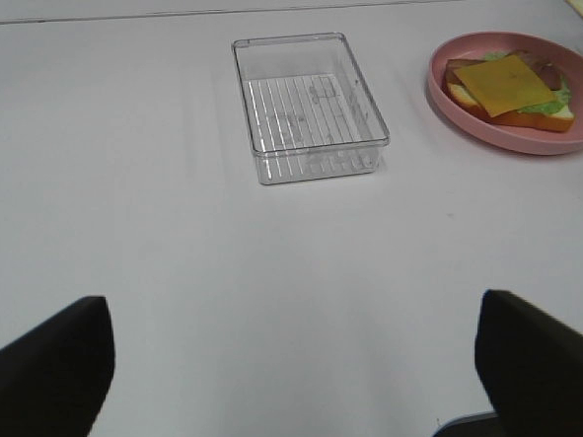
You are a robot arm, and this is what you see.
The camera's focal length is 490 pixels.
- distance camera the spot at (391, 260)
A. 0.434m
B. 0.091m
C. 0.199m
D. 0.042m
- A
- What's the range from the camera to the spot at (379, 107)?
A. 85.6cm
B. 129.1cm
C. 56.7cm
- C
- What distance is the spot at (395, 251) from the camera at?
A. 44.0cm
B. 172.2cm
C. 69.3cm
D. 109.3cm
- A
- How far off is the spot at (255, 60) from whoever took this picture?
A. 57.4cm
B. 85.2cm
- A
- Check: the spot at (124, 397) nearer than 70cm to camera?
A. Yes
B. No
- A
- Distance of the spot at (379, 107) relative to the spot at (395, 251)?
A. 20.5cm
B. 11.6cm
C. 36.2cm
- A
